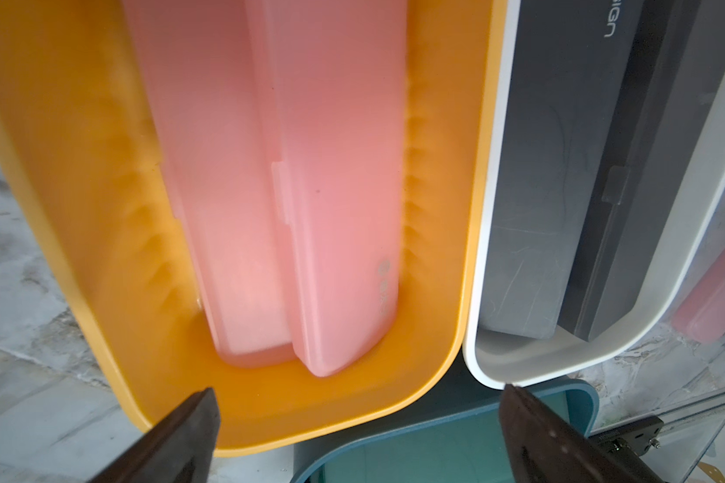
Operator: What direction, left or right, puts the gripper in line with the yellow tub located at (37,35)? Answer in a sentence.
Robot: Aligning the TCP with the yellow tub located at (37,35) requires a shift to the left.
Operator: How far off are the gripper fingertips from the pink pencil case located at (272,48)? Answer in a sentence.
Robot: Distance from the claw tips to the pink pencil case located at (272,48) is estimated at 4.9 in.
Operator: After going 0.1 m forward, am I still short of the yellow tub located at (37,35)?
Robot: no
